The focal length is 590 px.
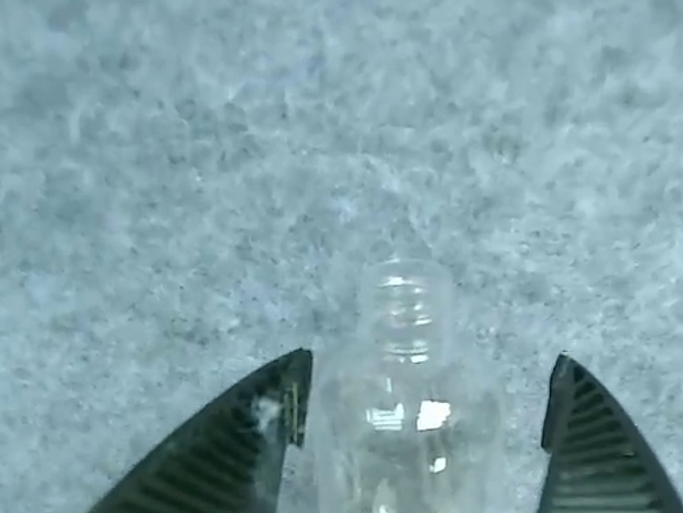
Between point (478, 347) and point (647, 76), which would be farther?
point (478, 347)

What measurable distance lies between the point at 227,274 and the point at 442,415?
0.061 m

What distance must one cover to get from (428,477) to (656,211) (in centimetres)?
8.2

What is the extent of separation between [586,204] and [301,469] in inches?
3.65

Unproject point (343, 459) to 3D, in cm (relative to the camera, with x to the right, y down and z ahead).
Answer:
(0.1, 5.0, 14.4)

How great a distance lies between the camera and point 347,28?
0.392ft

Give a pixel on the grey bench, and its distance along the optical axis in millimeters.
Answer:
[131, 100], 126 millimeters

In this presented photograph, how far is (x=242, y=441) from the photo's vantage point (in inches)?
3.88

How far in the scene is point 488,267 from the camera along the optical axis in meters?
0.135

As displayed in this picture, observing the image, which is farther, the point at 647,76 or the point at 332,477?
the point at 332,477

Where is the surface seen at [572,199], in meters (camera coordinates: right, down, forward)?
(0.051, -0.013, 0.129)

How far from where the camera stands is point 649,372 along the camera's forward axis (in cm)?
14.1

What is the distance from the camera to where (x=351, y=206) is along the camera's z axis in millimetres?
131

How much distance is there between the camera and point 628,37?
11.7cm

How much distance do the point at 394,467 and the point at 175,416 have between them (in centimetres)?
5.7

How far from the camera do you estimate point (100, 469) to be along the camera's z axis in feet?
0.517

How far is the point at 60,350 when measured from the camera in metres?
0.147
